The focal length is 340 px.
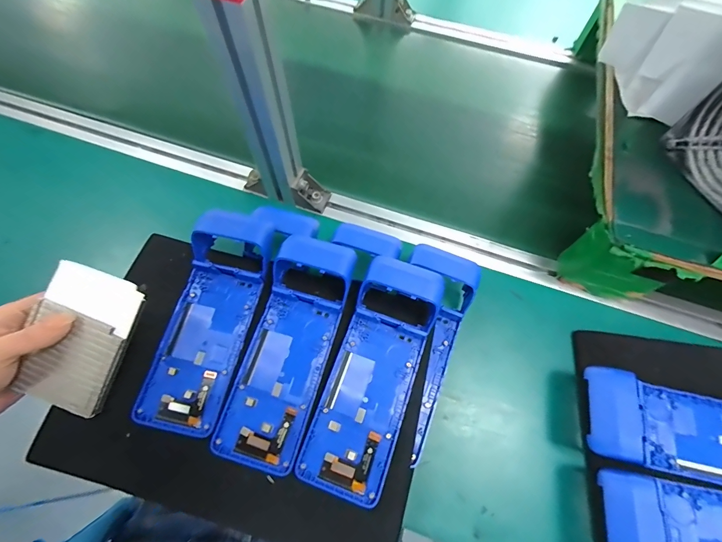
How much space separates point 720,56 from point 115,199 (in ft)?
3.042

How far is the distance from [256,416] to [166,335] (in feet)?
0.418

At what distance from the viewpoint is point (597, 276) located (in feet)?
1.294

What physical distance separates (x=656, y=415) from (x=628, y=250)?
17.9cm

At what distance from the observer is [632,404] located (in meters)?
0.314

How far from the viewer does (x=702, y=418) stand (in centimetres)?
35.5

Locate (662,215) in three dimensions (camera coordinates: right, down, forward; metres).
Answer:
(0.311, -0.058, 0.351)

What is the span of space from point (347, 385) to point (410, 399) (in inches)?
2.55

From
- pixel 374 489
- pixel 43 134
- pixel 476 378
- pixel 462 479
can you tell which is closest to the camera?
pixel 374 489

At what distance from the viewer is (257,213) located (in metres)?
0.397

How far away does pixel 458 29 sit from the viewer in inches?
30.71

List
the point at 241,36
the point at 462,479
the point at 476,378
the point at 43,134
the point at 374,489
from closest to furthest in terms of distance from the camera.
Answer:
the point at 241,36 → the point at 374,489 → the point at 462,479 → the point at 476,378 → the point at 43,134

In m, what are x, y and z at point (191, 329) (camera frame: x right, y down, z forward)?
(-0.182, 0.063, 0.364)

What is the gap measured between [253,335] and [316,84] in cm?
82.1

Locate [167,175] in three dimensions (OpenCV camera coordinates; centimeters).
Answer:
(-32.1, -15.8, 56.4)

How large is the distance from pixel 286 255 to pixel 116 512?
41.9 centimetres

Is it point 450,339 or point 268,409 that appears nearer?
point 268,409

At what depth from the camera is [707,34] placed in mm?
334

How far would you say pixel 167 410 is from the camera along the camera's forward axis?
328mm

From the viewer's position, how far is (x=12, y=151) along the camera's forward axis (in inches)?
24.42

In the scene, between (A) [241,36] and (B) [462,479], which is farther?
(B) [462,479]

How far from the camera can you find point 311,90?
950mm

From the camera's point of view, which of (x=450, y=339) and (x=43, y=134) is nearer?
(x=450, y=339)
